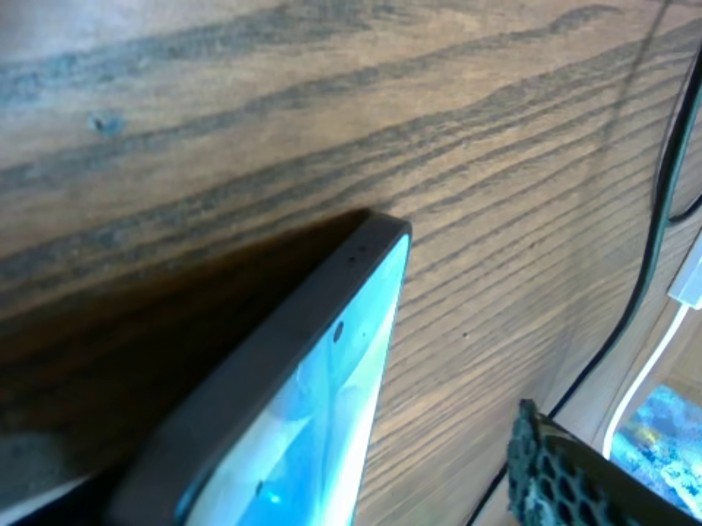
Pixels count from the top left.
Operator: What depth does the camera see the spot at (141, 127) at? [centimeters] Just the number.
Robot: 6.4
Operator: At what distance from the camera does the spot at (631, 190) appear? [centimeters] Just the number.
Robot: 20.2
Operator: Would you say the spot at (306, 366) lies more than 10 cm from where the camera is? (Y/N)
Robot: N
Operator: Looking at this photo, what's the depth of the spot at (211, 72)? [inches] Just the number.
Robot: 2.6
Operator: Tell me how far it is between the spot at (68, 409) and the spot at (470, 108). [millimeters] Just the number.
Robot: 96
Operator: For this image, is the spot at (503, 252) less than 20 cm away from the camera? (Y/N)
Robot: Y
